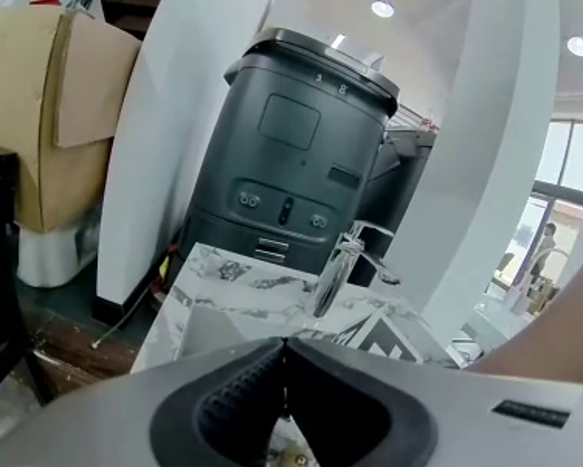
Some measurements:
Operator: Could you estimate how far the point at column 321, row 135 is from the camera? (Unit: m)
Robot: Roughly 0.65 metres from the viewpoint.
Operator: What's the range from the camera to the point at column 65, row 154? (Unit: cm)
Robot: 36 centimetres or so.
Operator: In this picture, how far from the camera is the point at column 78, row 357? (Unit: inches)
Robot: Somewhere near 20 inches.
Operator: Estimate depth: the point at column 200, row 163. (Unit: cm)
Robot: Around 119 centimetres.
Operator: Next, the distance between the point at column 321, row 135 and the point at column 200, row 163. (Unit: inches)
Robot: approx 32 inches
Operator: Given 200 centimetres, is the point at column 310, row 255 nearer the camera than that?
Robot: Yes
